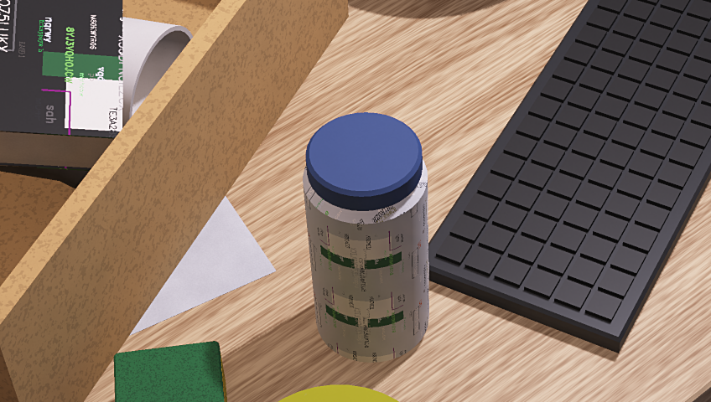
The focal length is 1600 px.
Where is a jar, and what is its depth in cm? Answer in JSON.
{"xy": [368, 235], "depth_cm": 82.9}
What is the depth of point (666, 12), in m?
1.082
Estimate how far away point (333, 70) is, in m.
1.082
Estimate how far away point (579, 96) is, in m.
1.032
